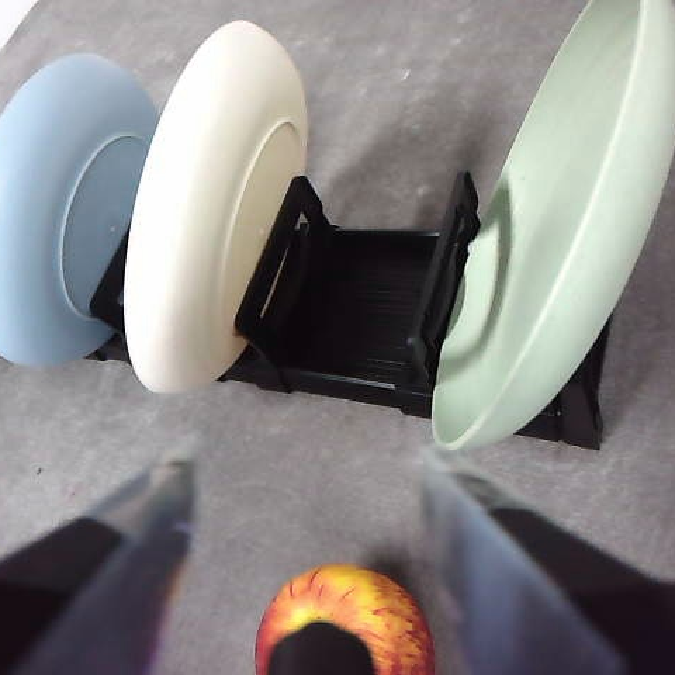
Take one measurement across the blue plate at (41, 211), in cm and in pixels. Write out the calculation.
True size ≈ 17.7 cm
Edges: (21, 363), (84, 54)
Apparent size = sqrt((84 - 21)^2 + (363 - 54)^2) = 315 px
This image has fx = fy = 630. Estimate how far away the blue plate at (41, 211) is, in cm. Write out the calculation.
Depth = focal length * true size / apparent size = 630 * 17.7 / 315 = 35.4 cm
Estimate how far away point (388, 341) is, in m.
0.378
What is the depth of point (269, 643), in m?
0.266
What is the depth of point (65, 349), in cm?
39.7
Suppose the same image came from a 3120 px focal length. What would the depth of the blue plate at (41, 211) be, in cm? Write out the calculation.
Depth = focal length * true size / apparent size = 3120 * 17.7 / 315 = 175.3 cm
